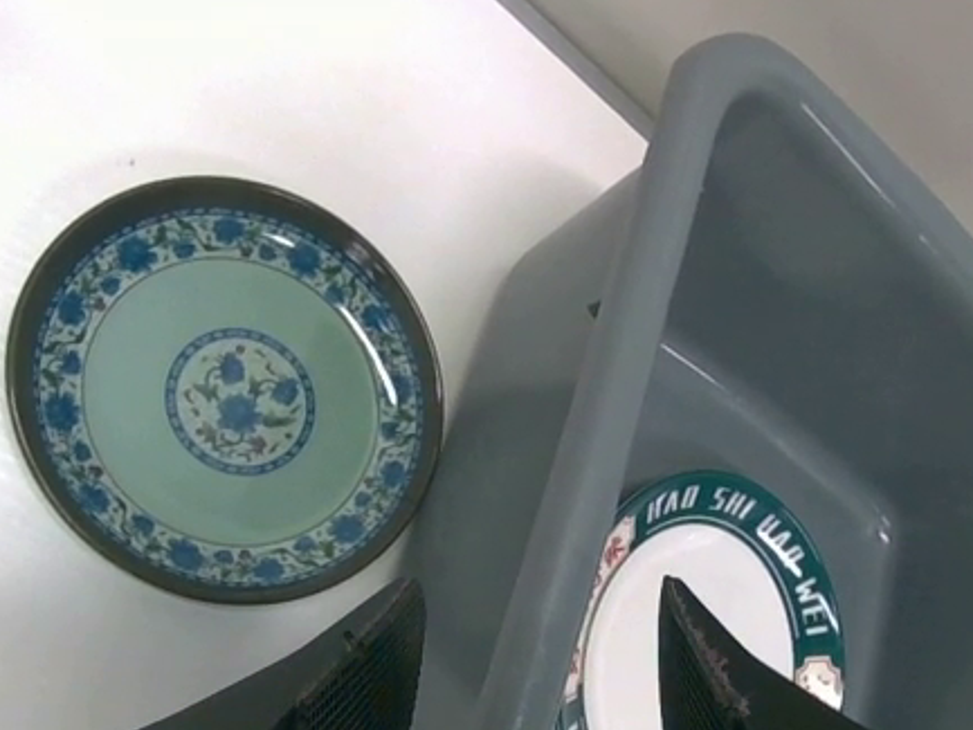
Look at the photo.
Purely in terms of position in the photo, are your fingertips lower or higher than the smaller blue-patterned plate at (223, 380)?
Lower
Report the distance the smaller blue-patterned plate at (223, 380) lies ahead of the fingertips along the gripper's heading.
0.150 m
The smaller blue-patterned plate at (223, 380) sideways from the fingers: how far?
Left 0.120 m
